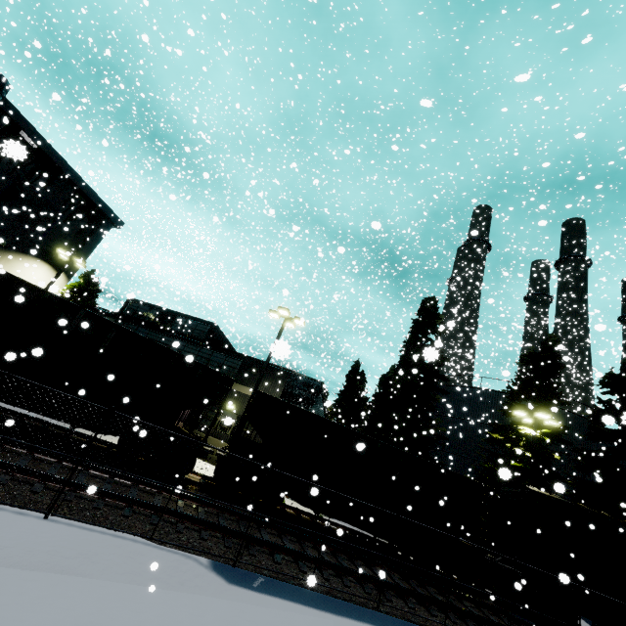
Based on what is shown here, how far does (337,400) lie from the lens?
22.8 m

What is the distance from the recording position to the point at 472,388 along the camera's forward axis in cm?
2888

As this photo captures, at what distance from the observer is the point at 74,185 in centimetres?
2569

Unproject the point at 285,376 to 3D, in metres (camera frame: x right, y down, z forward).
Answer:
(-2.07, 4.68, 23.20)

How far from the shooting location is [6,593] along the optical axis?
3.68 metres

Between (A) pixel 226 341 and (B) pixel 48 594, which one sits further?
(A) pixel 226 341

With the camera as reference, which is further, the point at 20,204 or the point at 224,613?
the point at 20,204

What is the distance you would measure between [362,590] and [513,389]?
18.6 m

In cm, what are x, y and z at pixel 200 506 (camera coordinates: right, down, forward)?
(-356, 608, 985)

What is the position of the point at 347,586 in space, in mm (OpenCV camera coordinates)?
(940, 7397, 8469)

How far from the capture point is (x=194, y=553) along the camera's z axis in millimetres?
7098

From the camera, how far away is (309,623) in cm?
575

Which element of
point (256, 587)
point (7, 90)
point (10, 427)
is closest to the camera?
point (256, 587)

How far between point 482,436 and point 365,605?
22.8 m

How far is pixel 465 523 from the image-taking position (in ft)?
69.6

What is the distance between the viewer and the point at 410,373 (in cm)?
2675

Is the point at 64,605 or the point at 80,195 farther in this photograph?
the point at 80,195

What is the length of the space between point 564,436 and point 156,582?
100 ft

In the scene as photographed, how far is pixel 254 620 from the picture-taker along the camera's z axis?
5.15 metres

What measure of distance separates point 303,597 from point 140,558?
430 cm

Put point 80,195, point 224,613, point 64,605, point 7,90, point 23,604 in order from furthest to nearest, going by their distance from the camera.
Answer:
point 80,195, point 7,90, point 224,613, point 64,605, point 23,604

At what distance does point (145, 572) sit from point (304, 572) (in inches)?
165

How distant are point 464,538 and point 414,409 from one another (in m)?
9.74
